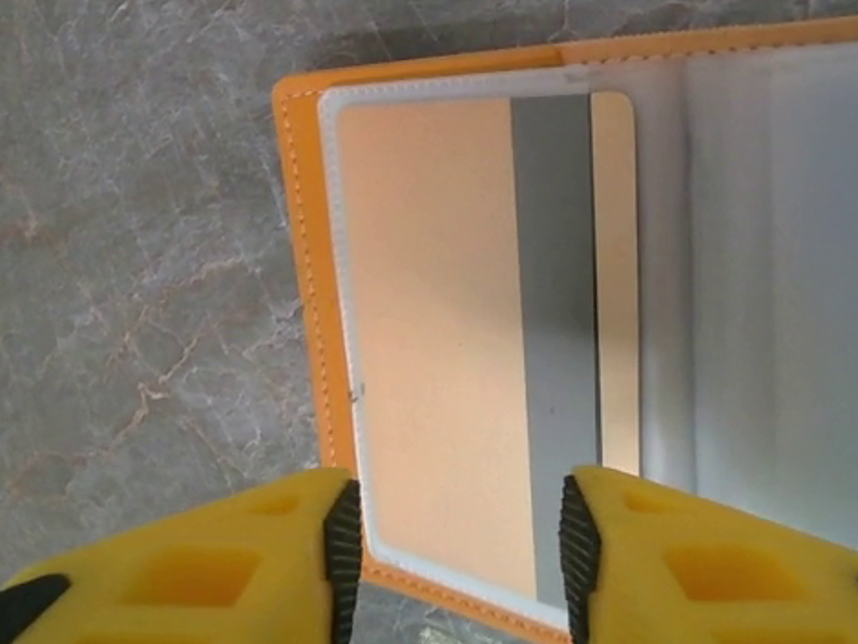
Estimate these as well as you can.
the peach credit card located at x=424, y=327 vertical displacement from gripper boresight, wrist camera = 0.1 inches up
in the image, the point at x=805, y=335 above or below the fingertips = above
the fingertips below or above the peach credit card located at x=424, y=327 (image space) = below
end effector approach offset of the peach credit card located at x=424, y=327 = 1.4 inches
